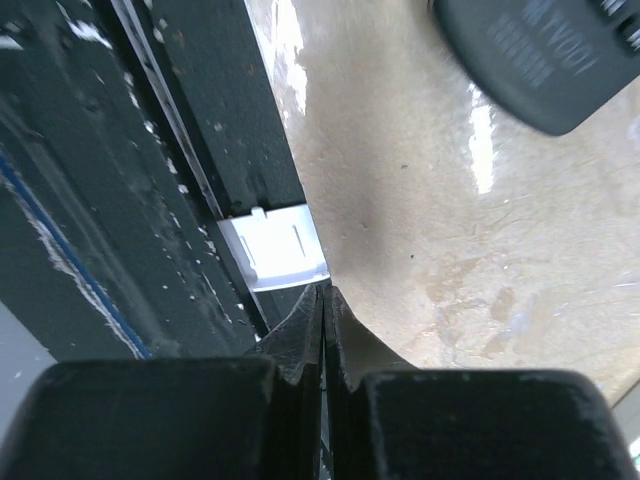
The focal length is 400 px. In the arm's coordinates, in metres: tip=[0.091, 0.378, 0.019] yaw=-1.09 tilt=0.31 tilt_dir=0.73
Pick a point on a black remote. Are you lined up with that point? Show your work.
Black remote: at (552, 59)
Spot straight below the gripper: (326, 274)
Offset right in the image ≈ 0.052 m
Offset up in the image ≈ 0.085 m
Image right, in the arm's axes = (cos(yaw), sin(yaw)) = (cos(-1.09), sin(-1.09)) = (0.462, -0.887)
Image up, in the arm's axes = (-sin(yaw), cos(yaw)) = (0.887, 0.462)
Move = offset right * image right + offset up * image up = 0.052 * (0.462, -0.887) + 0.085 * (0.887, 0.462) = (0.099, -0.007) m
New position = tip + move = (0.091, 0.378) + (0.099, -0.007) = (0.190, 0.371) m
Length of the move = sqrt(0.099^2 + (-0.007)^2) = 0.099 m
Lined up (within 0.02 m)? 0.099 >= 0.02, so no
